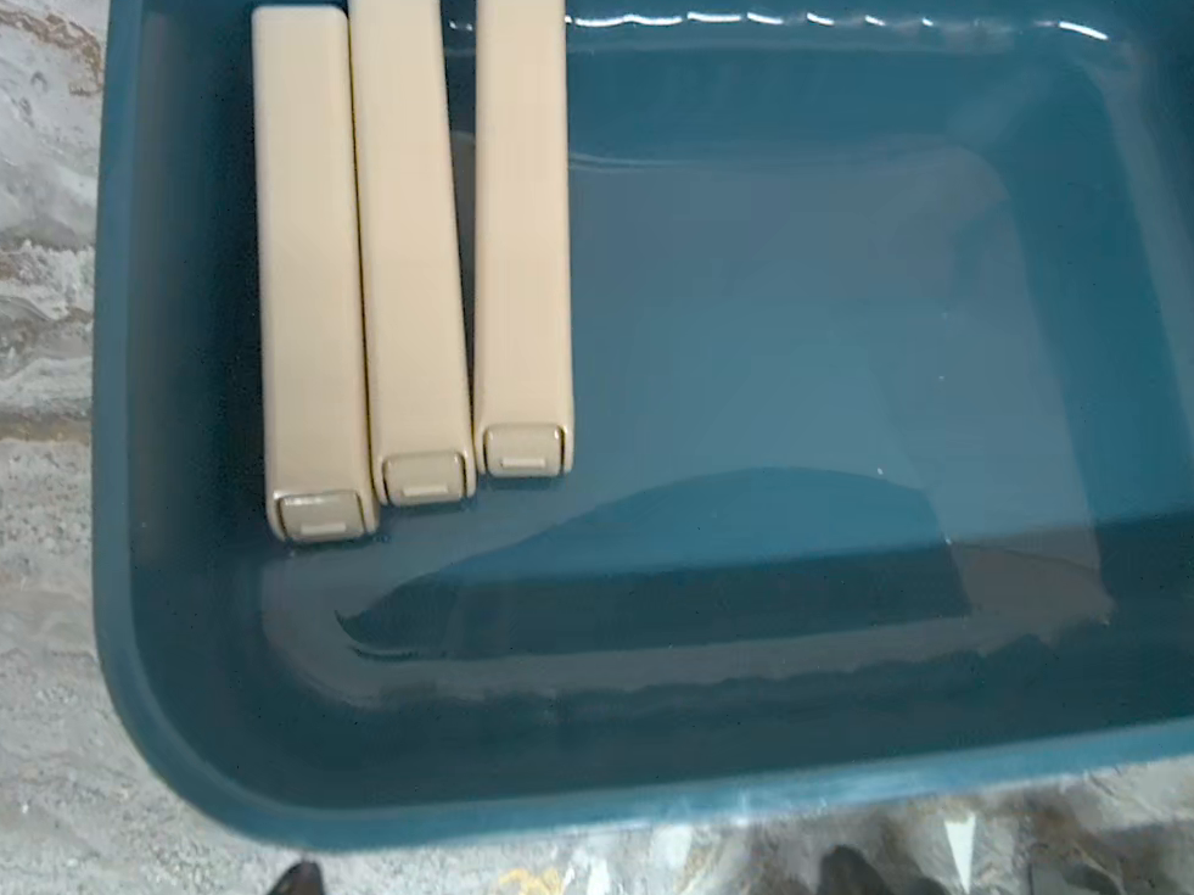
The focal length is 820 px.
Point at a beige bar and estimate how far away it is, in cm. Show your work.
Pixel: (420, 418)
Opposite edges: (361, 247), (456, 239)
Apparent size = √((456 - 361)² + (247 - 239)²) = 95 px
Physical size ≈ 2.6 cm
Distance = focal length × physical size / apparent size = 820 × 2.6 / 95 = 22.4 cm
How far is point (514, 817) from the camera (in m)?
0.165
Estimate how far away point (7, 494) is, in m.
0.232
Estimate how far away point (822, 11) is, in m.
0.278
